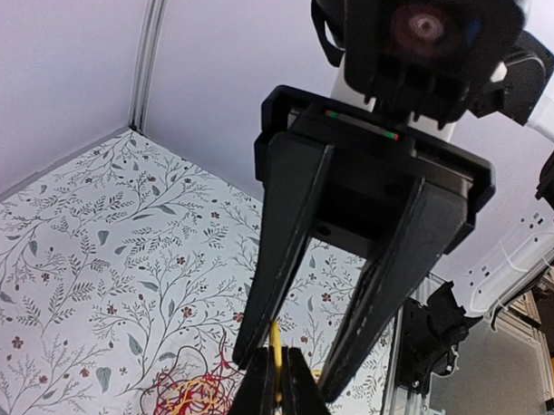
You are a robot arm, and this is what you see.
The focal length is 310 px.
<question>What's the depth of pixel <115, 82> in this frame (cm)? No need to be exact.</question>
<answer>Approx. 58 centimeters.</answer>
<question>whats closer to the camera pixel <293, 361> or pixel <99, 208></question>
<answer>Pixel <293, 361>.</answer>
<question>Estimate how far from the lens pixel <233, 159> is. Report lengths in cm. No need to be exact.</question>
<answer>Approx. 69 centimeters.</answer>
<question>Please give distance of pixel <537, 110> from pixel <233, 159>. Report lengths in cm. No need to be exact.</question>
<answer>Approx. 60 centimeters.</answer>
<question>What depth does the camera see pixel <537, 273> at (cm)? No need to be exact.</question>
<answer>Approx. 52 centimeters.</answer>
<question>depth from camera for pixel <189, 332>
Report lengths in cm. No need to be exact.</question>
<answer>Approx. 38 centimeters.</answer>
